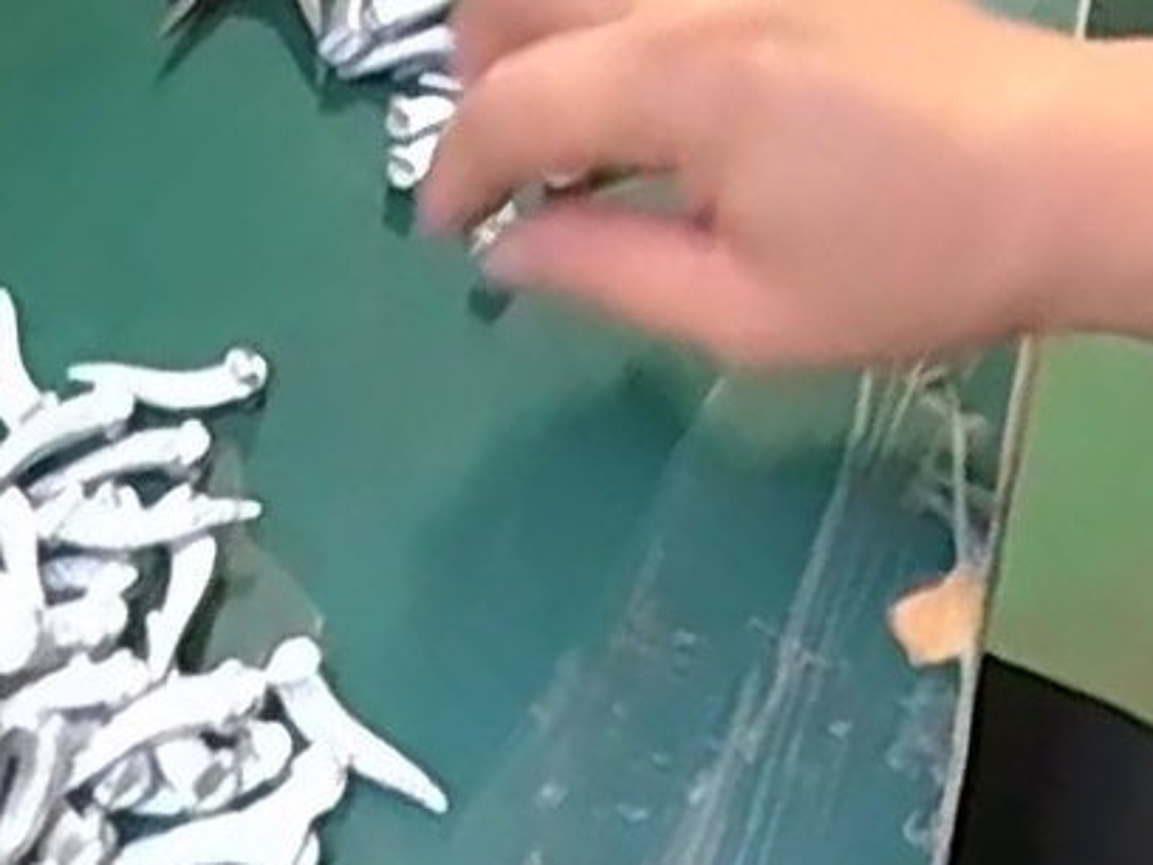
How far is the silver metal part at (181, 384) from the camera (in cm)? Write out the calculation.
Edge pixels: (68, 379), (267, 360)
Physical size ≈ 3.9 cm
Size in pixels = √((267 − 68)² + (379 − 360)²) = 200 px
Focal length ≈ 1800 px
Distance = focal length × physical size ÷ size in pixels = 1800 × 3.9 ÷ 200 = 35.1 cm
